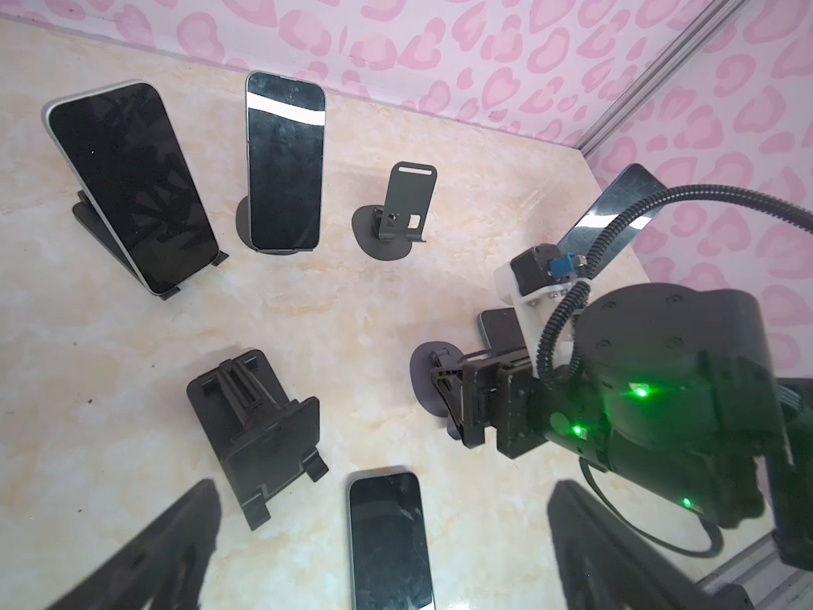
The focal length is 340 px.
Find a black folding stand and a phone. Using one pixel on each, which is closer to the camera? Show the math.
Black folding stand: at (384, 234), depth: about 40.1 cm
Phone: at (286, 102), depth: about 30.8 cm
Compare the depths: 30.8 < 40.1
Answer: phone
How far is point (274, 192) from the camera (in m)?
0.333
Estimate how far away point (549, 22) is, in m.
0.551
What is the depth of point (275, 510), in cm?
28.5
